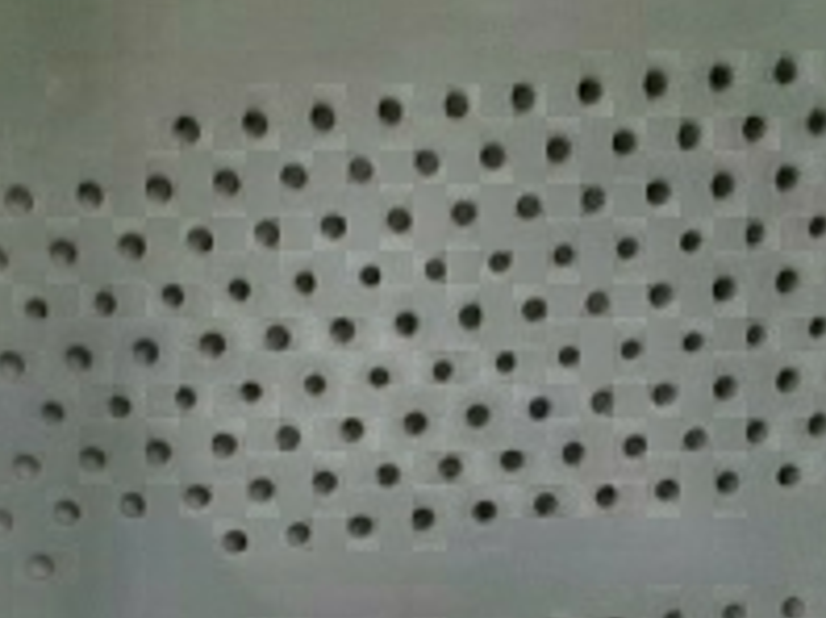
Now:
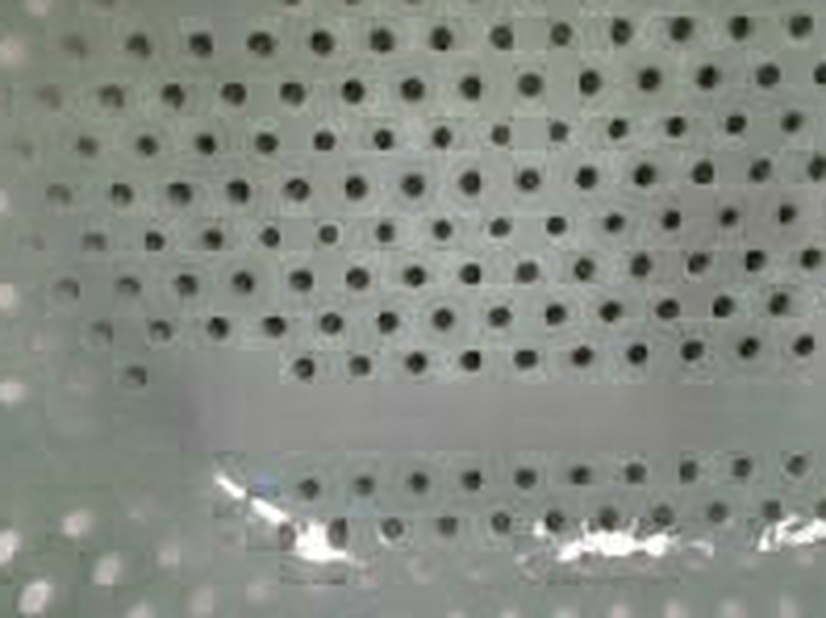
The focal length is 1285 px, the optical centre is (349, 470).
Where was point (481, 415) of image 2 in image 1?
out of view
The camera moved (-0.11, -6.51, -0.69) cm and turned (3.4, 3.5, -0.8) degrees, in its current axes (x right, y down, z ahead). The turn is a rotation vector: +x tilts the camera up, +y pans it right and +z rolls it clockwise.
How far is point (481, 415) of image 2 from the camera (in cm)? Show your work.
Match in image 1: out of view, so can't triangulate
Depth by eye ≈ 18.4 cm
